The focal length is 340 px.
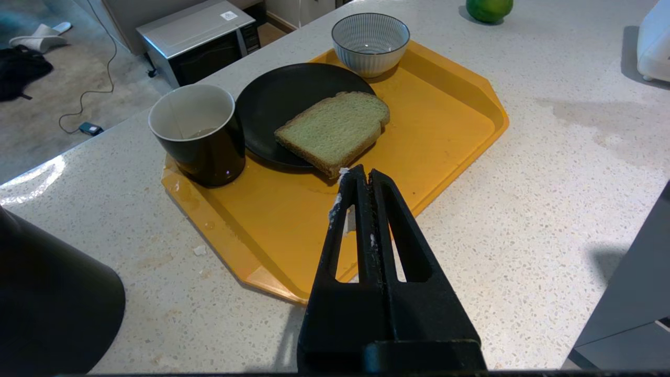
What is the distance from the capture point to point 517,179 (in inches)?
16.79

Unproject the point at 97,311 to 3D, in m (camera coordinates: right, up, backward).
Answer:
(-0.211, -0.106, -0.304)

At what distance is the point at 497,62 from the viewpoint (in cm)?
56.5

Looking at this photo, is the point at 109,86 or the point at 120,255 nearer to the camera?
the point at 120,255

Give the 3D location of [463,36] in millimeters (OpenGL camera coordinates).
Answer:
(232, 278, -608)

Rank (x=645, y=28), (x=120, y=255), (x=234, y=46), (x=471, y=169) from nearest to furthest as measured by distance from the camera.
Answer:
(x=120, y=255), (x=471, y=169), (x=645, y=28), (x=234, y=46)

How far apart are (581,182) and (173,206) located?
1.648ft

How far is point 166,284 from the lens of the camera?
1.164ft

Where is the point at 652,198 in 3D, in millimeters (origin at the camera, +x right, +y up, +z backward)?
(385, -7, -408)

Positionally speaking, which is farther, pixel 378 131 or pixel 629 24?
pixel 629 24

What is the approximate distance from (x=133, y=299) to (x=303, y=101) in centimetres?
32.3

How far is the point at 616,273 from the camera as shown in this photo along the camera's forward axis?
0.36m

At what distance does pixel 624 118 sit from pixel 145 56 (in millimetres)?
2086

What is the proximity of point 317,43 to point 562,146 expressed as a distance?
0.41 meters

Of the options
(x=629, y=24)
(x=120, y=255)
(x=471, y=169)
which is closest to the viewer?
(x=120, y=255)

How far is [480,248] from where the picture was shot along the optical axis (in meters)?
0.37

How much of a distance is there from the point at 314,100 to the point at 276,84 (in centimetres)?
6.5

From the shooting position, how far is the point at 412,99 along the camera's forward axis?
51.2cm

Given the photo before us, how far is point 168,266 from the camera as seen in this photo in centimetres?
36.6

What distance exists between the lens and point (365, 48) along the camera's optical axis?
0.56m

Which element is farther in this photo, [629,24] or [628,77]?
[629,24]

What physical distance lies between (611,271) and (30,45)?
2.60 m

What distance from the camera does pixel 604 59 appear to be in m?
0.57
